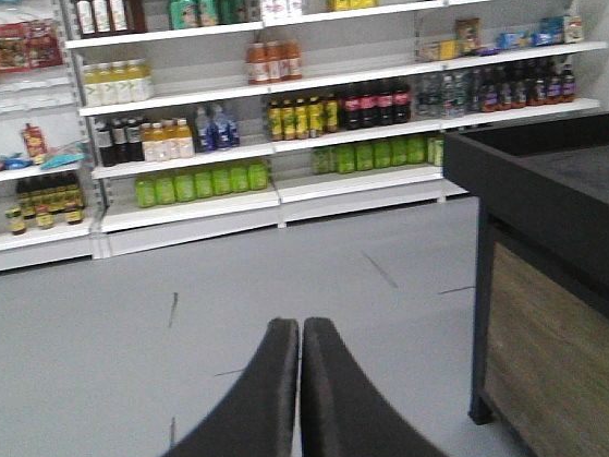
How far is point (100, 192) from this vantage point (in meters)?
2.885

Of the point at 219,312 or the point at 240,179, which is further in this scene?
the point at 240,179

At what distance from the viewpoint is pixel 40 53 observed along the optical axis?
2624 millimetres

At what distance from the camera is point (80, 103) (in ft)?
9.022

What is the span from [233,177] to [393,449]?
111.37 inches

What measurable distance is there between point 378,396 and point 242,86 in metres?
2.800

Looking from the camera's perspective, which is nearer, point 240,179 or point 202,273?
point 202,273

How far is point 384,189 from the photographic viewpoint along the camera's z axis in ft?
9.351

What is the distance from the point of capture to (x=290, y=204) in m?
2.767

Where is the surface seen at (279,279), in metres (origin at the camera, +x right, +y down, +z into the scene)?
(-0.106, 0.215, 2.246)

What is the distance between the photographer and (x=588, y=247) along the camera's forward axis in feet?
2.480

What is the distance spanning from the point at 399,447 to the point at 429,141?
306.2 cm

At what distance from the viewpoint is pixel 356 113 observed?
112.27 inches

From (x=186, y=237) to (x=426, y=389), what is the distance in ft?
5.167

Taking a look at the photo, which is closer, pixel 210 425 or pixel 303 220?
pixel 210 425

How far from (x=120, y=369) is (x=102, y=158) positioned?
1234 millimetres

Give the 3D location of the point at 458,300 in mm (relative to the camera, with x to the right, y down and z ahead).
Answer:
(551, 259, 1952)

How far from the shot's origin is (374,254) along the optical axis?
93.66 inches

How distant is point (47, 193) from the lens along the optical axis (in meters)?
2.728

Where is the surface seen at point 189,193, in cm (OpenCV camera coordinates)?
(-60.6, -18.2, 281.6)

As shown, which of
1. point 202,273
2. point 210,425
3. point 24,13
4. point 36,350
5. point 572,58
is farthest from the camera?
point 572,58

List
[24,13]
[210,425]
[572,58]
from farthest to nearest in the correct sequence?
1. [572,58]
2. [24,13]
3. [210,425]

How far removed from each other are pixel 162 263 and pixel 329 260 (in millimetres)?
784
